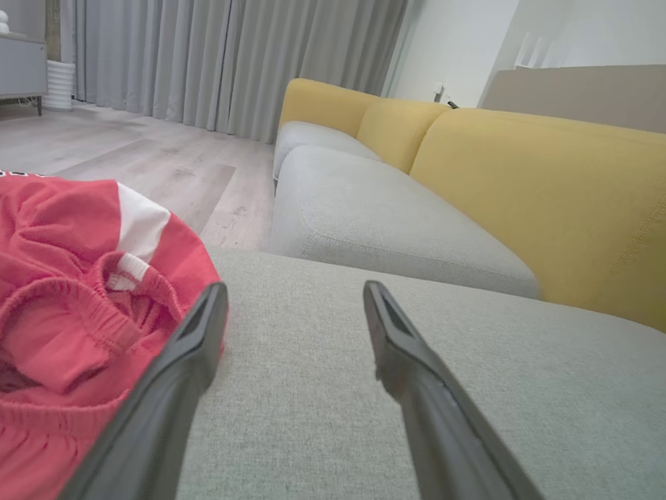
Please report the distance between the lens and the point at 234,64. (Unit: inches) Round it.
Approx. 126 inches
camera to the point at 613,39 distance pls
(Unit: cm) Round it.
Approx. 147 centimeters
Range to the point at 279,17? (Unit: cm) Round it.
Approx. 311 centimeters
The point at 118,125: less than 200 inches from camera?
Yes
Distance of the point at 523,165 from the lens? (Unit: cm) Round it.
Approx. 99 centimeters
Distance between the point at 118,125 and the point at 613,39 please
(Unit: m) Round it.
Approx. 3.03 meters
